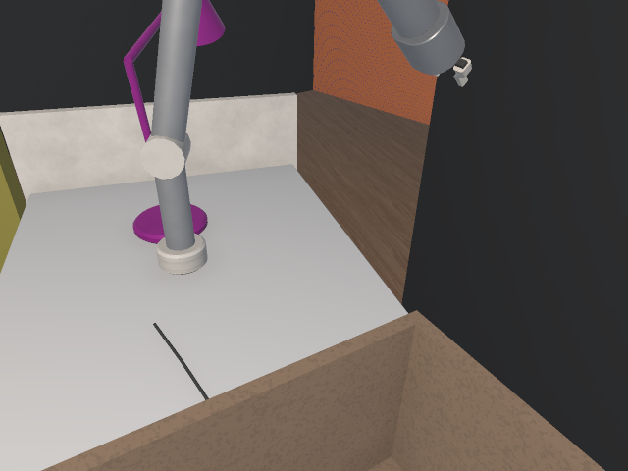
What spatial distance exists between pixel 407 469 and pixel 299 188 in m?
0.617

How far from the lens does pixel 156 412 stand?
0.482 m

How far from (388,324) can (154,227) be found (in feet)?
1.734

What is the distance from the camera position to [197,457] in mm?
294

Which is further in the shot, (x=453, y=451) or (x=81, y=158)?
(x=81, y=158)

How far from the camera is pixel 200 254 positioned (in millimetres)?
687

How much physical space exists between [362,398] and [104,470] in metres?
0.189

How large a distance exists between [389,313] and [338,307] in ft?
0.226

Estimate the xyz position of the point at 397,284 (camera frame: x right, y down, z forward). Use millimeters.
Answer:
(364, 210, 2011)

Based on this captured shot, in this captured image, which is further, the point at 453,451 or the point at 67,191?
the point at 67,191

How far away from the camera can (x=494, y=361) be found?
3.440 feet

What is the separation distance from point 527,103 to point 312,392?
2.399ft

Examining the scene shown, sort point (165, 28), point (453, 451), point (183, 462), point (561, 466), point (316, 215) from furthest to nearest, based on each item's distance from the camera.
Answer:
point (316, 215)
point (165, 28)
point (453, 451)
point (183, 462)
point (561, 466)

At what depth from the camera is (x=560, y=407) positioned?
87.7 cm

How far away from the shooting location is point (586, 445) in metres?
0.833

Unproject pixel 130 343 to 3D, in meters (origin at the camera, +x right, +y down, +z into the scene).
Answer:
(-0.224, 0.132, 0.565)

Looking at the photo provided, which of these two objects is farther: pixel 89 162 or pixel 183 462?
pixel 89 162

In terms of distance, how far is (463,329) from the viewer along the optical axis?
1143 millimetres

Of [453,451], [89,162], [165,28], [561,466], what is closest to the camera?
[561,466]

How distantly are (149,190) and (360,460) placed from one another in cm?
69.1

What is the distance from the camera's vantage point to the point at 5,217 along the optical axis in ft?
6.034

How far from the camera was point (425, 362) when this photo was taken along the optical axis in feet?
1.172

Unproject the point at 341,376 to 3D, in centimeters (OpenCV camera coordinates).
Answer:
(2.0, 10.2, 33.6)
